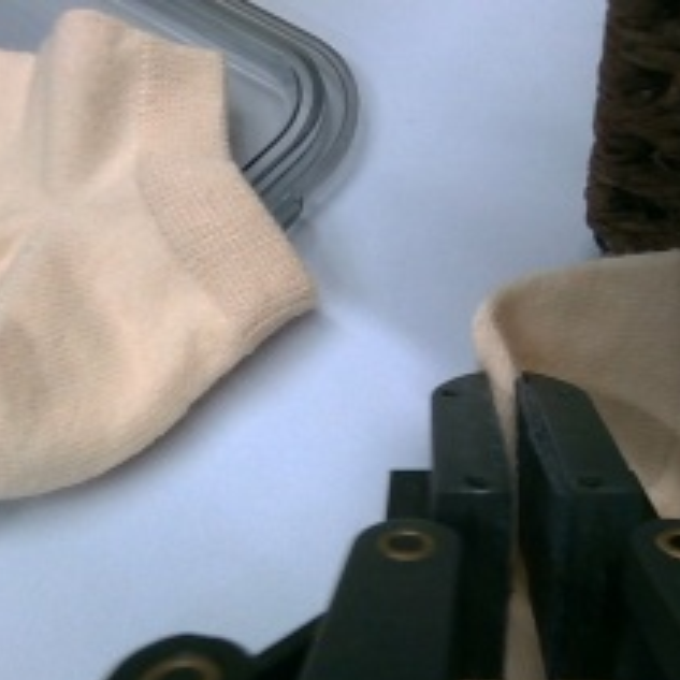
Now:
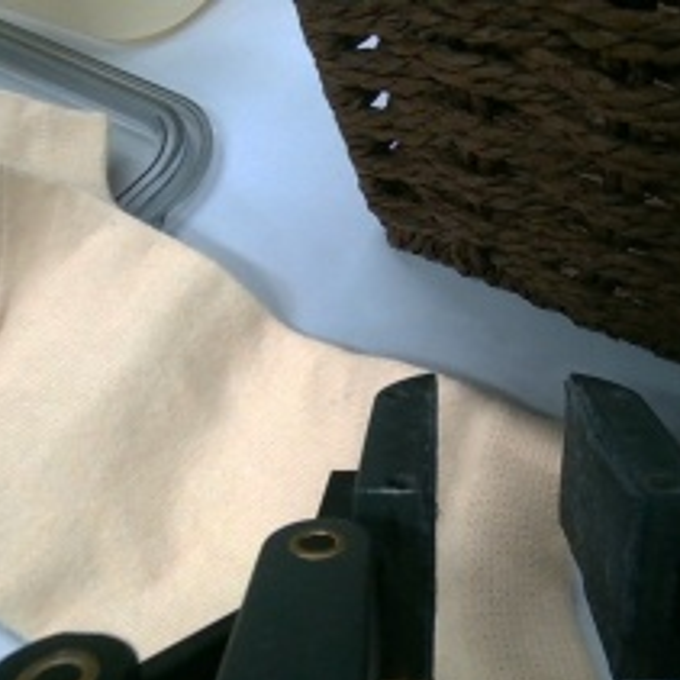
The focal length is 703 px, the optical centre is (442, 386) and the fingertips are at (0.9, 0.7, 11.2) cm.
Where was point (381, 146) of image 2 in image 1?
[648, 154]
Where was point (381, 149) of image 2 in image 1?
[646, 158]
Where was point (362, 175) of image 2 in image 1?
[603, 185]
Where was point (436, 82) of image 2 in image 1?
out of view
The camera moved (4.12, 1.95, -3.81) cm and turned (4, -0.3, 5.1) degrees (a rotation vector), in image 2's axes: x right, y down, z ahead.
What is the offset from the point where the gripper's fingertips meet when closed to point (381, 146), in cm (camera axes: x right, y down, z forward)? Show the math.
In image 1: (648, 154)
Lens distortion: small
Corrected for the turn = (648, 154) rotated by (-4, 0.3, -5.1) degrees = (629, 190)
Shift in x = 629 - 381 = 248 px
Pixels from centre = 629 - 442 = 187 px
Depth = (focal length * move right - pixels from centre * move ahead) / shift = (703 * 4.12 - 187 * (-3.81)) / 248 = (2896.36 - (-712.47)) / 248 = 3608.83 / 248 = 14.6 cm
Right of the camera = (x - centre x) * depth / focal length = (381 - 442) * 14.6 / 703 = -1.3 cm
Down from the camera = (y - centre y) * depth / focal length = (146 - 386) * 14.6 / 703 = -5.0 cm
Offset = (right, down, depth) - fingertips = (-1.3, -5.0, 14.6) - (0.9, 0.7, 11.2) = (-2.2, -5.7, 3.4) cm
Is that point where the fingertips would close? no
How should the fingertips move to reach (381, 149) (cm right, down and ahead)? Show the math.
In image 1: (646, 158)
Lens distortion: small
Corrected for the turn = (646, 158) rotated by (-4, 0.3, -5.1) degrees = (627, 194)
Shift in x = 627 - 381 = 246 px
Pixels from centre = 627 - 442 = 185 px
Depth = (focal length * move right - pixels from centre * move ahead) / shift = (703 * 4.12 - 185 * (-3.81)) / 246 = (2896.36 - (-704.85)) / 246 = 3601.21 / 246 = 14.6 cm
Right of the camera = (x - centre x) * depth / focal length = (381 - 442) * 14.6 / 703 = -1.3 cm
Down from the camera = (y - centre y) * depth / focal length = (149 - 386) * 14.6 / 703 = -4.9 cm
Offset = (right, down, depth) - fingertips = (-1.3, -4.9, 14.6) - (0.9, 0.7, 11.2) = (-2.2, -5.6, 3.4) cm
Is that point where the fingertips would close? no
